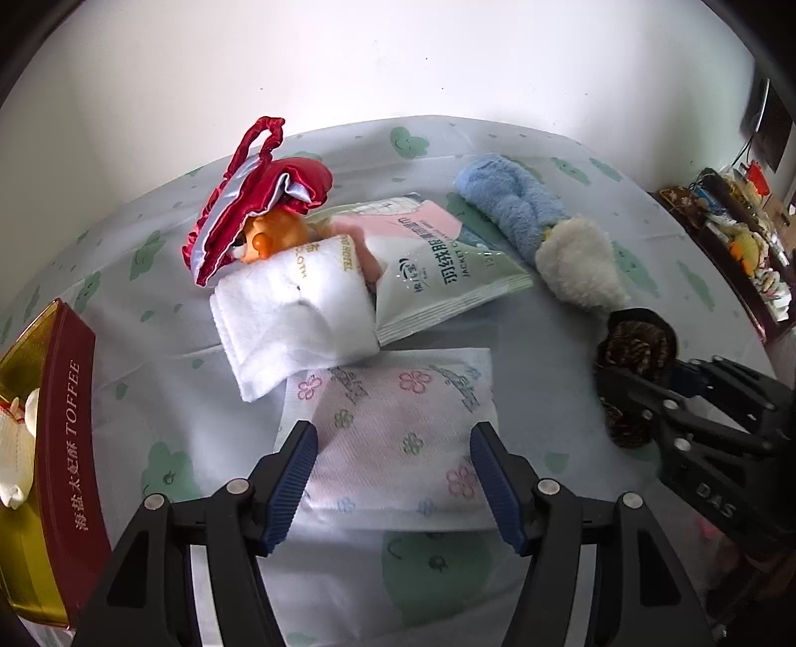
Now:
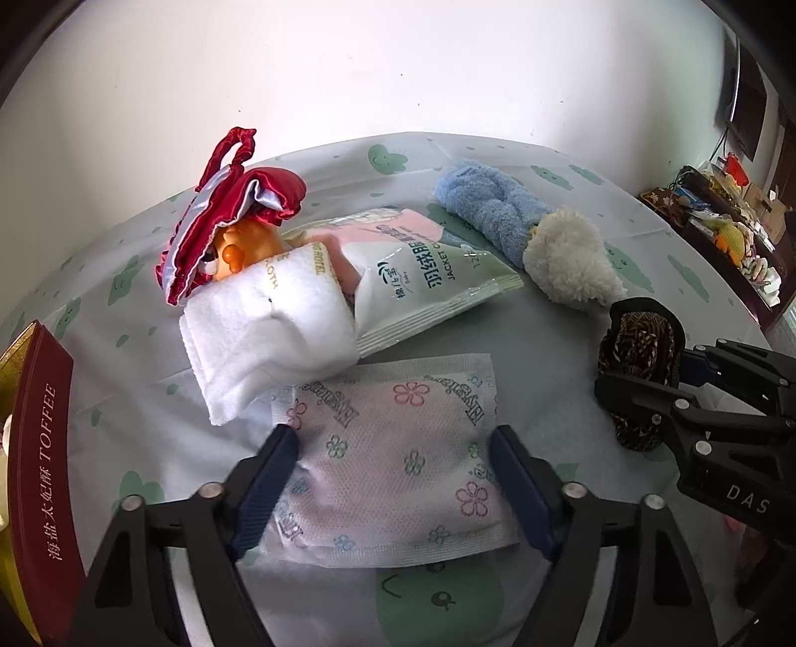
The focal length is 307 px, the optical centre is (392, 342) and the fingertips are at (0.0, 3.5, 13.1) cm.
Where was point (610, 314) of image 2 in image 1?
[608, 323]
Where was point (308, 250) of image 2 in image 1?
[337, 244]
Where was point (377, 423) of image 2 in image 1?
[382, 405]
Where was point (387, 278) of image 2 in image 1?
[407, 273]
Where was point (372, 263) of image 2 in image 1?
[394, 259]
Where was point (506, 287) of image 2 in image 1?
[516, 287]
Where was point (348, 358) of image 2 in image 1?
[369, 349]
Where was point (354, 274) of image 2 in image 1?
[377, 267]
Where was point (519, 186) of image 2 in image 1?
[537, 184]
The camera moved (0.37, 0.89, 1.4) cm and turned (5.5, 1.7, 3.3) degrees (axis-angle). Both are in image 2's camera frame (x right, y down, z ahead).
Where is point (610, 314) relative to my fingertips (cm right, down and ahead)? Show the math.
Match in image 1: (608, 323)
Lens distortion: too large to triangulate
Depth ~ 12.8 cm
Right of the camera ~ 11.2 cm
Down from the camera ~ -1.4 cm
From the fingertips = (right, down, depth) - fingertips = (11.2, -1.4, 12.8) - (0.0, 3.5, 13.1) = (11.2, -4.9, -0.3) cm
Between the fingers? no
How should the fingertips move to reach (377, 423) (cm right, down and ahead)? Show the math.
Match in image 1: (382, 405)
Lens distortion: too large to triangulate
Depth ~ 11.0 cm
Right of the camera = (x - centre x) * depth / focal length = (377 - 392) * 11.0 / 307 = -0.5 cm
Down from the camera = (y - centre y) * depth / focal length = (423 - 342) * 11.0 / 307 = 2.9 cm
From the fingertips = (right, down, depth) - fingertips = (-0.5, 2.9, 11.0) - (0.0, 3.5, 13.1) = (-0.5, -0.6, -2.1) cm
Between the fingers? maybe
